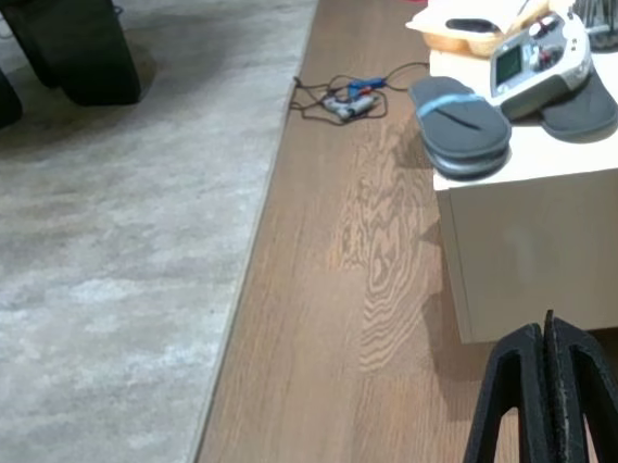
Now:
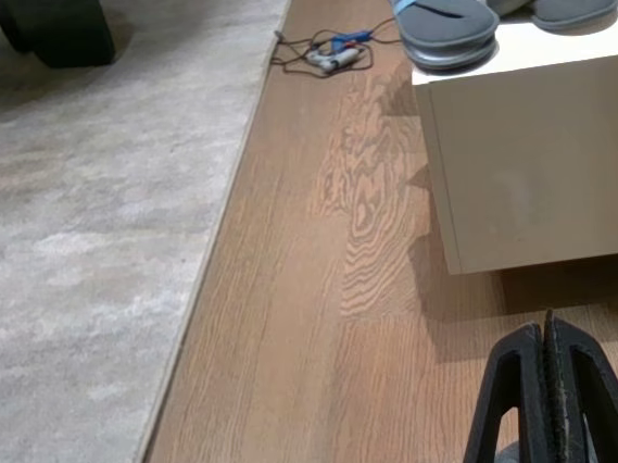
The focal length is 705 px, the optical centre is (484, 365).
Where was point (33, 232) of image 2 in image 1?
[69, 277]
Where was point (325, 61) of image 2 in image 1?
[342, 109]
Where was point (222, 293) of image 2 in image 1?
[249, 346]
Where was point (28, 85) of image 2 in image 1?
[58, 122]
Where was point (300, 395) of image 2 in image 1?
[323, 449]
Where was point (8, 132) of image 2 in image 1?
[40, 171]
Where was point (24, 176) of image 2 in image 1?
[58, 219]
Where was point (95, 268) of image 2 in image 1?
[129, 317]
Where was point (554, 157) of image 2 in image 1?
[559, 248]
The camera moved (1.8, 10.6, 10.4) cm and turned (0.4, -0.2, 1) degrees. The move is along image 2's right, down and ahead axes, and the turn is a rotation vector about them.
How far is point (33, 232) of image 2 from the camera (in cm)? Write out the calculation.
Same point in image 1: (69, 277)
Lens distortion: small
Corrected for the turn = (69, 277) rotated by (-0.4, 0.2, -1) degrees = (71, 289)
Disparity in y = 289 - 232 = 57 px
Pixels from centre = 289 - 365 = -76 px
Depth = (focal length * move down - pixels from centre * move ahead) / disparity = (705 * 10.6 - (-76) * 10.4) / 57 = (7473 - (-790.4)) / 57 = 8263.4 / 57 = 145.0 cm
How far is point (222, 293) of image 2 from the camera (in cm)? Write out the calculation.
Same point in image 1: (249, 346)
Lens distortion: small
Corrected for the turn = (249, 346) rotated by (-0.4, 0.2, -1) degrees = (252, 355)
Disparity in y = 355 - 293 = 62 px
Pixels from centre = 355 - 365 = -10 px
Depth = (focal length * move down - pixels from centre * move ahead) / disparity = (705 * 10.6 - (-10) * 10.4) / 62 = (7473 - (-104)) / 62 = 7577 / 62 = 122.2 cm
